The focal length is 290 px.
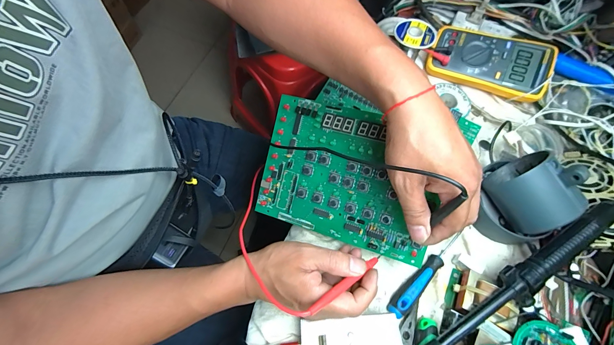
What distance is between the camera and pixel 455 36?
469mm

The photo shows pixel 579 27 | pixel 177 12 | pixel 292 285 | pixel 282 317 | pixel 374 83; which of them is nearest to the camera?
pixel 374 83

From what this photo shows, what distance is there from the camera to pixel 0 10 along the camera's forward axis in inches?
6.92

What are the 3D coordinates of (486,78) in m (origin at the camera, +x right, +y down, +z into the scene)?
(0.283, -0.148, 0.452)

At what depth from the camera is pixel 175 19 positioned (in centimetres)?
127.4

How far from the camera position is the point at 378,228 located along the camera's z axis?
0.340 metres

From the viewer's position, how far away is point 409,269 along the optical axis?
1.207ft

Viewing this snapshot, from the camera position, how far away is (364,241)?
346 mm

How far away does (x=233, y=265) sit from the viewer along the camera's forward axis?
31.2 cm

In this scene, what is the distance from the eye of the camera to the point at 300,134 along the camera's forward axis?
1.212ft

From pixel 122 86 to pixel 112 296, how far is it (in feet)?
0.698

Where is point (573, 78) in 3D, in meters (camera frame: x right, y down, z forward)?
(0.433, -0.153, 0.467)

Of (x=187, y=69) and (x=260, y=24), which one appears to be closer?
(x=260, y=24)

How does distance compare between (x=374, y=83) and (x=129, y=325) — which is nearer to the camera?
(x=374, y=83)

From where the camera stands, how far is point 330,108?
355mm

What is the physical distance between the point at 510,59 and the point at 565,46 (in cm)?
13.7

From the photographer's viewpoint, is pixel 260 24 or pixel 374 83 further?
pixel 260 24

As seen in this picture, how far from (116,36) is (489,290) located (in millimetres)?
458

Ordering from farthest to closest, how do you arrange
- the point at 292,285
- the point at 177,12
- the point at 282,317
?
the point at 177,12, the point at 282,317, the point at 292,285

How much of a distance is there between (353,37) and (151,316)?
1.084ft

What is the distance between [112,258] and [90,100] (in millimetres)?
200

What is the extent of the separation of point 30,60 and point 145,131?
13.1cm

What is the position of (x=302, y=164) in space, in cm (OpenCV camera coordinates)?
(-0.6, -1.1, 36.9)
